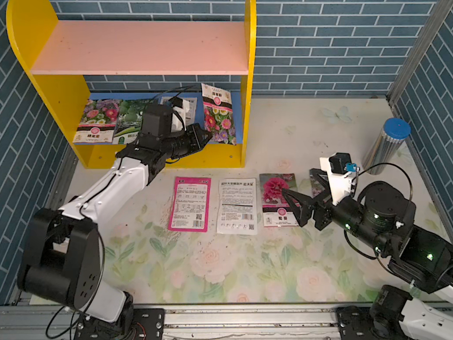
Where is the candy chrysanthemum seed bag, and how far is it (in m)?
(98, 124), 0.961 m
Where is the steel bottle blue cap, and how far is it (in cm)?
(380, 153), 94.7 cm
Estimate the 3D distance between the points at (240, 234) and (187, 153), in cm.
28.6
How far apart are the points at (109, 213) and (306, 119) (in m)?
0.807
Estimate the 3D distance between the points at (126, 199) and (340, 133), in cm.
85.7
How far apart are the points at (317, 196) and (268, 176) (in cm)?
42.4
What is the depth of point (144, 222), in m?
0.913
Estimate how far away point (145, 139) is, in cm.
68.3
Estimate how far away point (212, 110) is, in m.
0.906
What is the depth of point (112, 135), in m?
0.930
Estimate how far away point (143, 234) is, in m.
0.899
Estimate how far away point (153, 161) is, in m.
0.639
